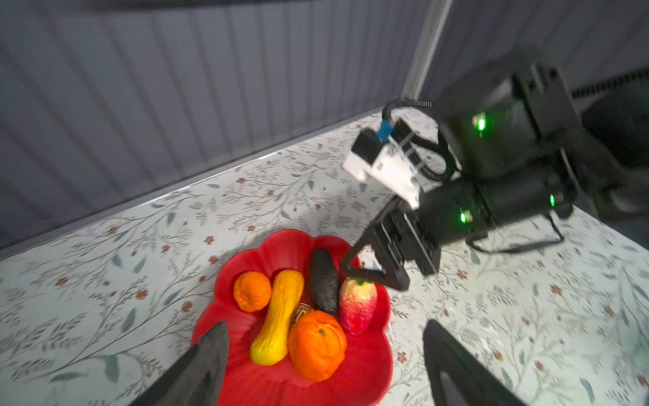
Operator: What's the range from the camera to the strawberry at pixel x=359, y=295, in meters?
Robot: 0.299 m
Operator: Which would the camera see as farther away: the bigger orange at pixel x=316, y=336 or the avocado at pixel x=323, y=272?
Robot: The avocado
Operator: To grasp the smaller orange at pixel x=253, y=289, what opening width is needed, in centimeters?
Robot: 5.1 cm
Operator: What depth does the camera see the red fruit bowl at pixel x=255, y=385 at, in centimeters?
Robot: 28.0 cm
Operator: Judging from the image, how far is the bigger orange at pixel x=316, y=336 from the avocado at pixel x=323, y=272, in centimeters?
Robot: 8.4 cm
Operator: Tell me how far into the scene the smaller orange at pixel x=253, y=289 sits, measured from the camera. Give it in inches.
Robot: 12.3 in
